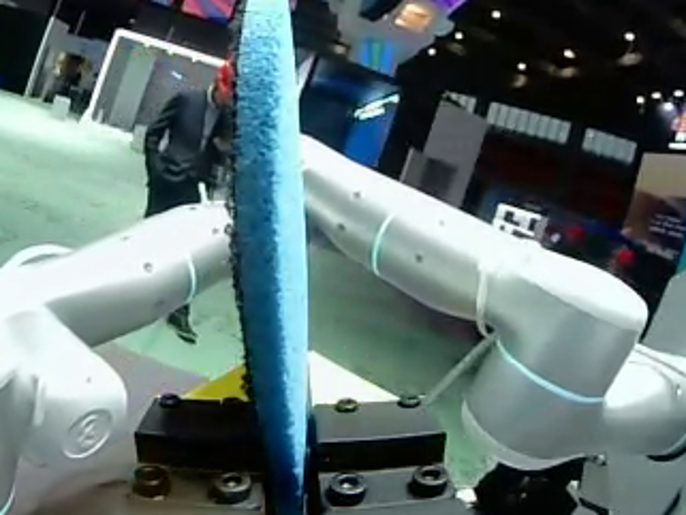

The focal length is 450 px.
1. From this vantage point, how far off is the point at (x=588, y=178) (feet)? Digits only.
17.8
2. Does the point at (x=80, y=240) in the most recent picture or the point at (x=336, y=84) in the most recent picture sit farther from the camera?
point at (x=336, y=84) in the most recent picture
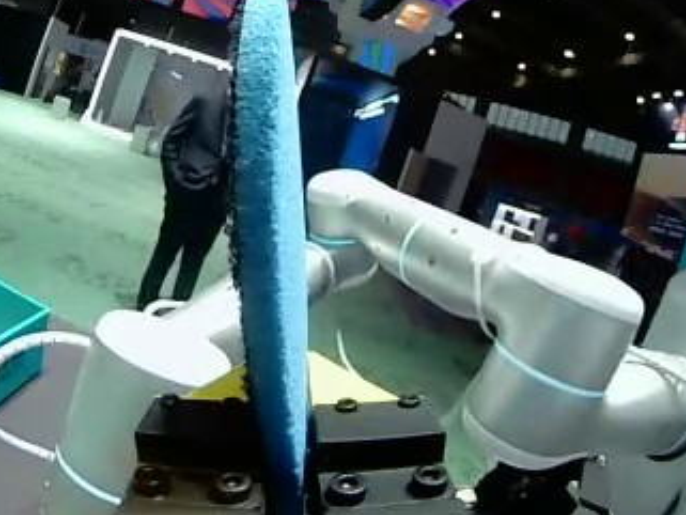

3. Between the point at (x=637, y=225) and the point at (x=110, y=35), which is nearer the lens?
point at (x=637, y=225)
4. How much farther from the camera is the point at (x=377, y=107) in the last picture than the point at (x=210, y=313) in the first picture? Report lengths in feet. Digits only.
9.9
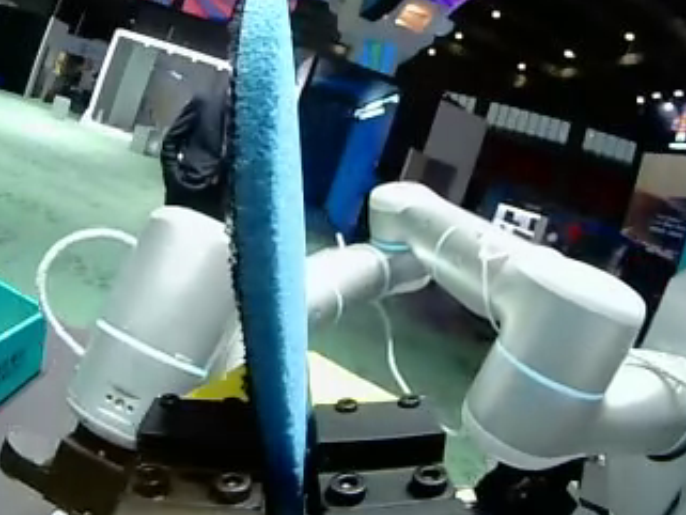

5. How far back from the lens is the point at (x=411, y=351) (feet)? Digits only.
12.3
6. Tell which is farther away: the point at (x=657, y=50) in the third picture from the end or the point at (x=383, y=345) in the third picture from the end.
point at (x=657, y=50) in the third picture from the end
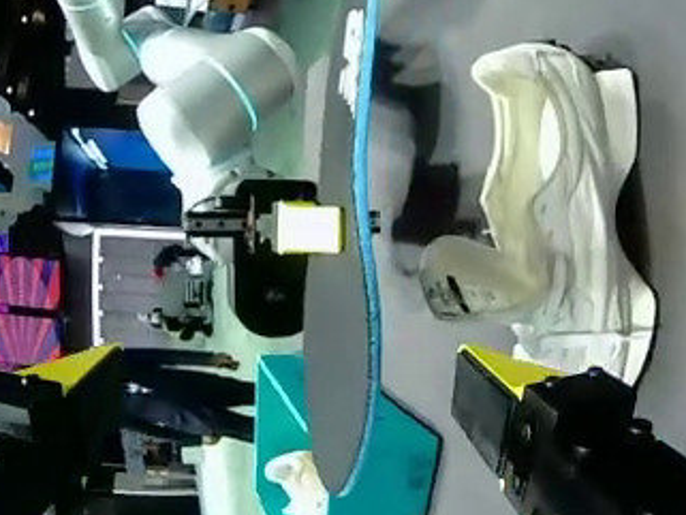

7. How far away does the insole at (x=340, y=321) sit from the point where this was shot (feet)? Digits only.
0.7
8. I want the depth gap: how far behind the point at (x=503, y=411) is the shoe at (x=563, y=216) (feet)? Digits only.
0.5
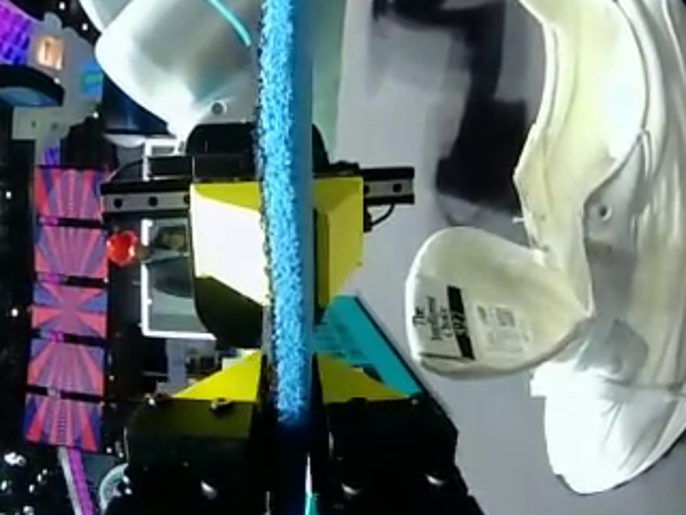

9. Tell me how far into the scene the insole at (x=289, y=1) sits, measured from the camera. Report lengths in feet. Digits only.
0.2
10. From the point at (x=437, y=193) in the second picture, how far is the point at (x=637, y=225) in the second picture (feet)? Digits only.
9.3
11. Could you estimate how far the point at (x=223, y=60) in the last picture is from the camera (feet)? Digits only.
1.0
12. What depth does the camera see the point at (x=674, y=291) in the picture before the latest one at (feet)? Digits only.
0.8
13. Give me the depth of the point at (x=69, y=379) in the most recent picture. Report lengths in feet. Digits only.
19.6
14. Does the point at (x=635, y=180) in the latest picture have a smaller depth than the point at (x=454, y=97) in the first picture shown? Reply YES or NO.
YES
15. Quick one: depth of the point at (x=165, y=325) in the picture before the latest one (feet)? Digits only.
22.4
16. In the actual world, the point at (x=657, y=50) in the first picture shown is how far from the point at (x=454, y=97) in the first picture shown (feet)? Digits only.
10.5
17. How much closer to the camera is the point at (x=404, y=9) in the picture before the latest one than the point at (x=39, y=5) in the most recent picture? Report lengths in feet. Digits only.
13.4
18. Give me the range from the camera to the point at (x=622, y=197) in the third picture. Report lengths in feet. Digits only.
16.6
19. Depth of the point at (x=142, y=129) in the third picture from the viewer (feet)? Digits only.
21.6
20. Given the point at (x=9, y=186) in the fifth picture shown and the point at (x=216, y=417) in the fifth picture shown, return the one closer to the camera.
point at (x=216, y=417) in the fifth picture shown
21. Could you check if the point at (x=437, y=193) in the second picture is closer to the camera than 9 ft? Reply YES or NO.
NO
